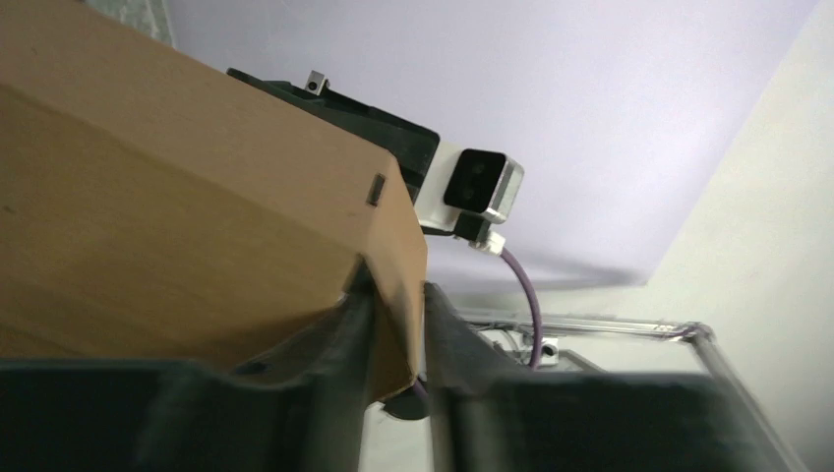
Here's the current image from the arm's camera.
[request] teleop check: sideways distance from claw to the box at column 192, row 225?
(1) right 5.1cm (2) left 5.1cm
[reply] (2)
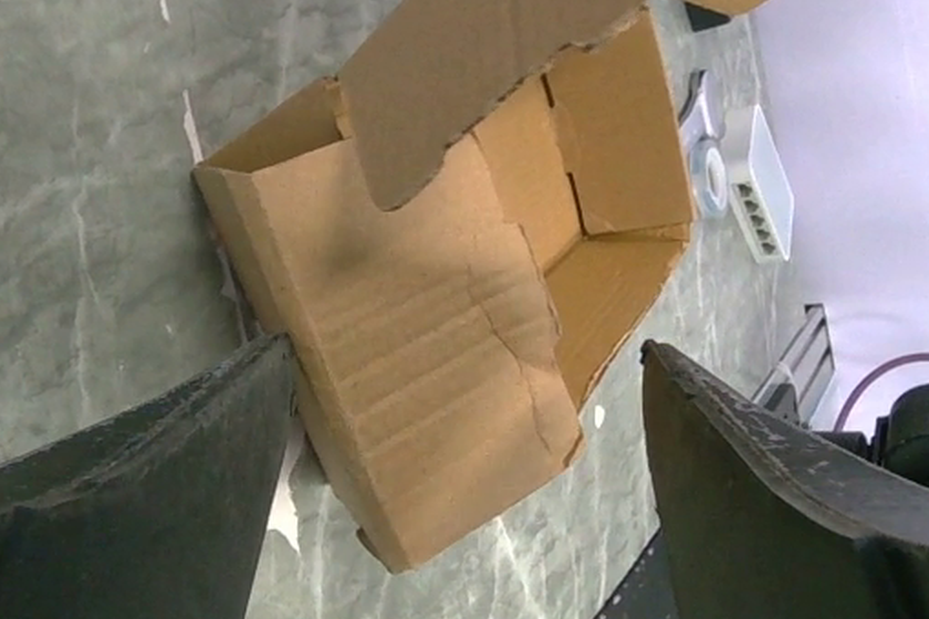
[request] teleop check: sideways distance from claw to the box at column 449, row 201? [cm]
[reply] Left 0.4cm
